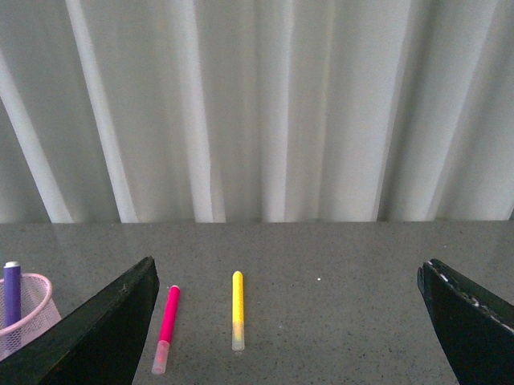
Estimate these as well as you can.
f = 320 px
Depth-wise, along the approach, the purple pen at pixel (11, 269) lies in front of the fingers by 16.3 centimetres.
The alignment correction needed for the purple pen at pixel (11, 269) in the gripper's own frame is 25.6 centimetres to the left and 15.4 centimetres down.
